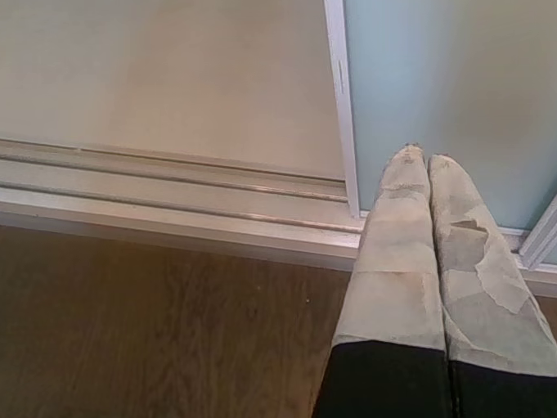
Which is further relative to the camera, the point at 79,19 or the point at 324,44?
the point at 79,19

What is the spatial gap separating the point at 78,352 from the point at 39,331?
0.063 metres

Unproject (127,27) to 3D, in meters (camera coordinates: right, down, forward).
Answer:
(-0.232, -0.285, 0.866)

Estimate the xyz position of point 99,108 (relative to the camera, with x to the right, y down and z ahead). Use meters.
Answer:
(-0.253, -0.146, 0.810)

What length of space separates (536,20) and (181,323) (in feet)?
1.916

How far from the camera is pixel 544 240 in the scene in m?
0.532

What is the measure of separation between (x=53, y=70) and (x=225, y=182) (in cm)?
33.4

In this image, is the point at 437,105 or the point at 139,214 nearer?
the point at 437,105

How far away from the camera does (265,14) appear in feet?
2.762

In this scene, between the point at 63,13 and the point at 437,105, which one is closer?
the point at 437,105

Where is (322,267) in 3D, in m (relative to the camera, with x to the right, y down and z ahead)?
(0.064, 0.081, 0.737)

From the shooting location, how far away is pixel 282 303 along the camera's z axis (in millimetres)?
729

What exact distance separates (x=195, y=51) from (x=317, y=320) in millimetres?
443

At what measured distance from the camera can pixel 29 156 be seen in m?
0.799

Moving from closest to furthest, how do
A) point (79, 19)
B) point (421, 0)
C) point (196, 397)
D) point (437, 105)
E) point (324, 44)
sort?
point (421, 0) < point (437, 105) < point (196, 397) < point (324, 44) < point (79, 19)

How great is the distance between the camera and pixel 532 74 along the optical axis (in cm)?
36.8

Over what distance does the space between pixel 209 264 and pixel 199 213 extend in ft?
0.275

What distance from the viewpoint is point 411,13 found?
1.140ft

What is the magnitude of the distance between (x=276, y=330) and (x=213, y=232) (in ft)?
0.506

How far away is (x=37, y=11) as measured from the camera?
905 millimetres

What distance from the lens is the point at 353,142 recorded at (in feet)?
1.683

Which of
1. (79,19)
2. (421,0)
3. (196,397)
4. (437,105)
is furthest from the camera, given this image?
(79,19)

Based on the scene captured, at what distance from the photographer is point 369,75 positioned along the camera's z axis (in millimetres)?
418
